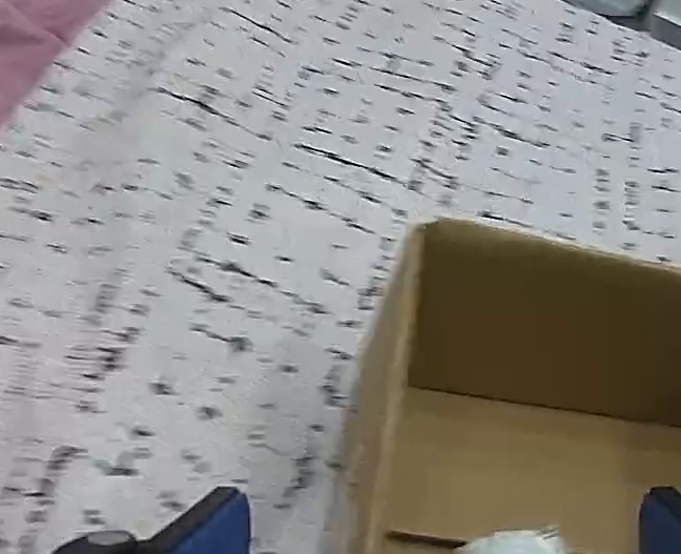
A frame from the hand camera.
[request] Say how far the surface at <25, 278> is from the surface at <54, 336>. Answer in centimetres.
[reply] About 4.4 cm, straight-line.
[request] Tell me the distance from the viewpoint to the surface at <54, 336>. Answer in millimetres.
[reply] The surface at <54, 336> sits about 315 mm away.
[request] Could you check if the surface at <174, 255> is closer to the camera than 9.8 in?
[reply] No.
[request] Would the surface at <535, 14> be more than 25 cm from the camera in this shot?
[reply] Yes.
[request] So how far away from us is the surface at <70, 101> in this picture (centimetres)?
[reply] That's 44.1 cm.
